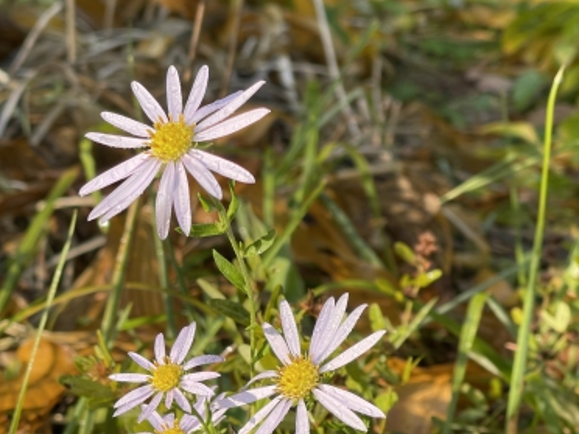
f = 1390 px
> Estimate how far from the lens the flower petal at pixel (x=165, y=199) is. Roughly is fine.
9 in
